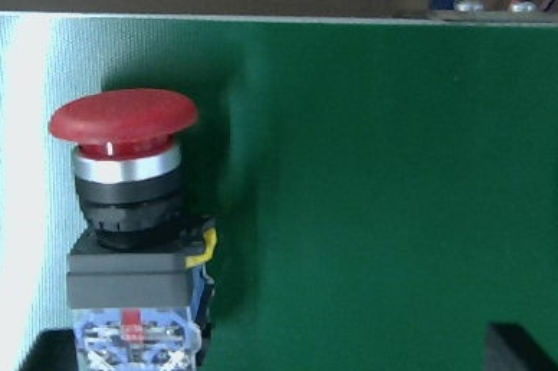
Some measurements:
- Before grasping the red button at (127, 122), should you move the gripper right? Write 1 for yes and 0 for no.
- 0
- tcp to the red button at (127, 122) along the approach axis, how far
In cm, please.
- Roughly 1.6 centimetres ahead of the tips.
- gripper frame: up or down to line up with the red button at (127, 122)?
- The gripper should go up.
